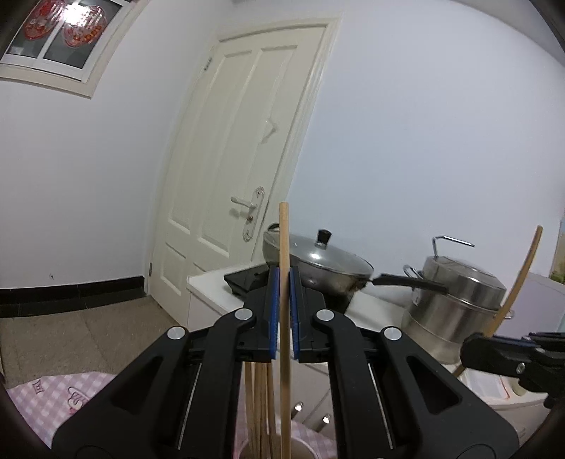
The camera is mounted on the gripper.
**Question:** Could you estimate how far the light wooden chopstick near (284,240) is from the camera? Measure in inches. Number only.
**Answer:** 5.4

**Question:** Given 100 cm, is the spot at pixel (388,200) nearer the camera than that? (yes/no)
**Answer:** Yes.

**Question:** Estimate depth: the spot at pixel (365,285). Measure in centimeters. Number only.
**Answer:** 47.7

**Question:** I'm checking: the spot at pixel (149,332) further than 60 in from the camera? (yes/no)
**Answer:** No.

